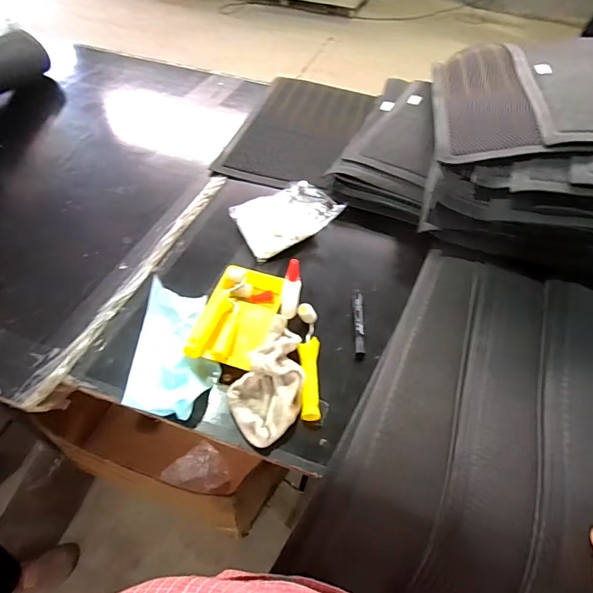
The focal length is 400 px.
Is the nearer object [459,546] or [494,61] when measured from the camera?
[459,546]

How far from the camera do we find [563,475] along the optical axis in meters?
0.52

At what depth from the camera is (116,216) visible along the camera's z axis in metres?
0.86

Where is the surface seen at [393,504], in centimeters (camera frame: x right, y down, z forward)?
(12.6, 26.9, 52.1)

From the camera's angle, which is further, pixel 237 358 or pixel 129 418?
pixel 129 418

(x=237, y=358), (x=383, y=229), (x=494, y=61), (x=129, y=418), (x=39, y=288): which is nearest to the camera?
(x=237, y=358)

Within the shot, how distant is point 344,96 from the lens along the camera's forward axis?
1.32 metres

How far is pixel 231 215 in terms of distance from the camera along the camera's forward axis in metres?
0.89

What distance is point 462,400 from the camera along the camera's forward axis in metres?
0.61

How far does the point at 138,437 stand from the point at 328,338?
1.07 m

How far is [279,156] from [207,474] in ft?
3.24

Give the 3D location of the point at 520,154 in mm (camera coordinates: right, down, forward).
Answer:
(430, -273, 772)

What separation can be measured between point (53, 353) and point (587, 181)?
96.7 cm

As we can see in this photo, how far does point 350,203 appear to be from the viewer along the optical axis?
0.92 meters

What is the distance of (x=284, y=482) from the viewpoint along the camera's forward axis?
1.35 meters

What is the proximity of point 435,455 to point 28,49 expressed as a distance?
155.3 centimetres

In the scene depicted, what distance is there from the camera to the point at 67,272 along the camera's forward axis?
73.5cm

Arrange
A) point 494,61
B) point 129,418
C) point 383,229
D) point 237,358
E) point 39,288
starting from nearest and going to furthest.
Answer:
point 237,358
point 39,288
point 383,229
point 494,61
point 129,418

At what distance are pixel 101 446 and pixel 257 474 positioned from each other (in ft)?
2.35

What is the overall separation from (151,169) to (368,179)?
535 millimetres

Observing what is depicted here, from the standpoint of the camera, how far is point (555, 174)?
0.74m

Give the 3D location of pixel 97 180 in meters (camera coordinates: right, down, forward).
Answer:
(-0.476, -0.278, 0.965)
